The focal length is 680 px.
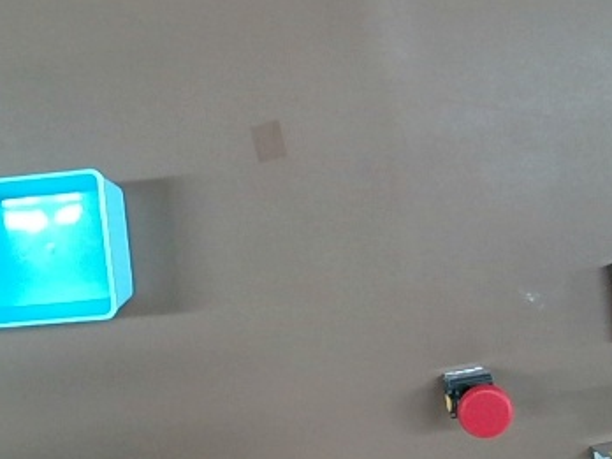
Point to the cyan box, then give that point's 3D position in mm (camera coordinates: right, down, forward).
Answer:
[20,250], at (-237, 18, 562)

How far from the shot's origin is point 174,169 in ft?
1.831

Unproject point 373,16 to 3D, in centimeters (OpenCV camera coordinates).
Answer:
(5.3, -16.7, 55.2)

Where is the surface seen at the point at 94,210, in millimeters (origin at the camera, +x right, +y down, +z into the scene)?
(-174, -15, 560)

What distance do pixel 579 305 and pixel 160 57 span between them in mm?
392

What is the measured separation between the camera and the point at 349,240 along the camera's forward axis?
55.5cm

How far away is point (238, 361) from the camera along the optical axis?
0.558 metres

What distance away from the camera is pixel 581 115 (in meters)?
0.548

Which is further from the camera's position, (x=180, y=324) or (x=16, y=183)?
(x=180, y=324)

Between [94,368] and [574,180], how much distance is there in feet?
1.382

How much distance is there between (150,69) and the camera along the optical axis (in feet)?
1.831

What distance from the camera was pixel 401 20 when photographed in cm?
55.2

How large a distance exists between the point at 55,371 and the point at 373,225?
29.2 centimetres

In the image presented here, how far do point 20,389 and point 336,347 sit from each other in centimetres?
27.0

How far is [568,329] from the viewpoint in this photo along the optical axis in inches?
21.65

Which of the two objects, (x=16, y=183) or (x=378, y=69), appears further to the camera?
(x=378, y=69)

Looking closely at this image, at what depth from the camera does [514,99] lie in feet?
1.804
